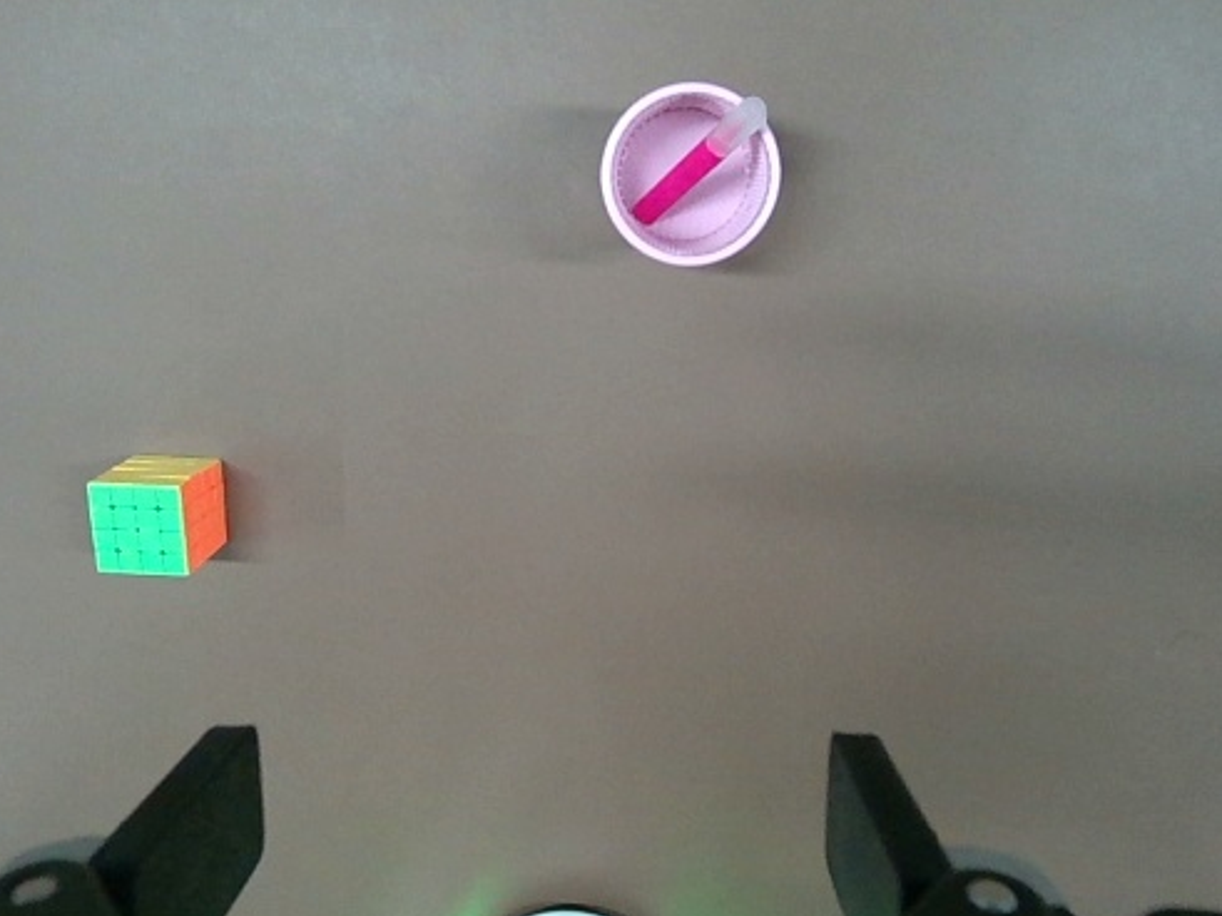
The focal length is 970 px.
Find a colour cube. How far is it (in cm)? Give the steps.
Location: (158, 509)
Opposite edges: (156, 456), (156, 573)
Size in the image = 573 − 456 = 117 px
True size ≈ 7.5 cm
Distance from the camera = focal length × true size / size in the image = 970 × 7.5 / 117 = 62.2 cm
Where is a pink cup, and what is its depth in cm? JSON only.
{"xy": [710, 205], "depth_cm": 56.9}
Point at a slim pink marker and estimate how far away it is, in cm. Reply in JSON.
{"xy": [750, 115], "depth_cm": 46.7}
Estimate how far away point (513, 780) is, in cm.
68.6
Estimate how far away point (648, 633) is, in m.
0.652
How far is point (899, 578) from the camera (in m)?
0.633
